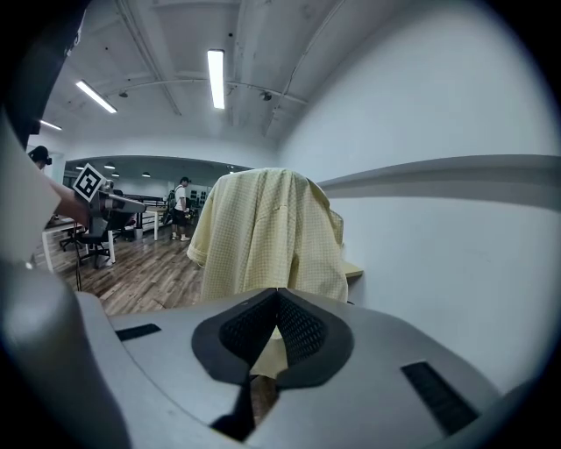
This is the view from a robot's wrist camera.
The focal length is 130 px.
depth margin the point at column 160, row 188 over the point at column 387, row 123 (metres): 3.30
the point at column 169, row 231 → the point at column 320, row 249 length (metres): 4.94
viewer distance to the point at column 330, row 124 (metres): 1.23
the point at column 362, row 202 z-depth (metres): 1.00
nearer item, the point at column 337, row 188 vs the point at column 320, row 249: point at column 320, row 249
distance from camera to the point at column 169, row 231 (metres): 3.60
